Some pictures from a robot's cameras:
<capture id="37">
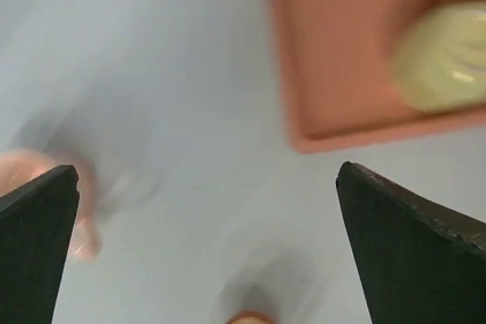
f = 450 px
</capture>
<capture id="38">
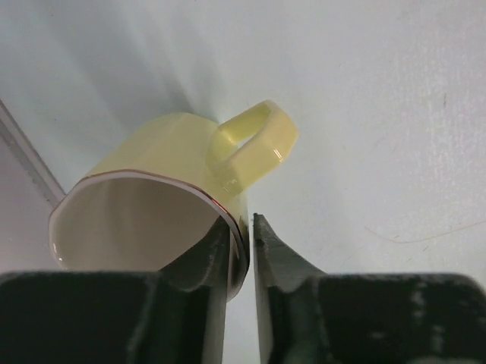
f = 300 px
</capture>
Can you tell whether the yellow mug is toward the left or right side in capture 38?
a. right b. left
b
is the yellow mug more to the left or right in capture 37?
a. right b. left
a
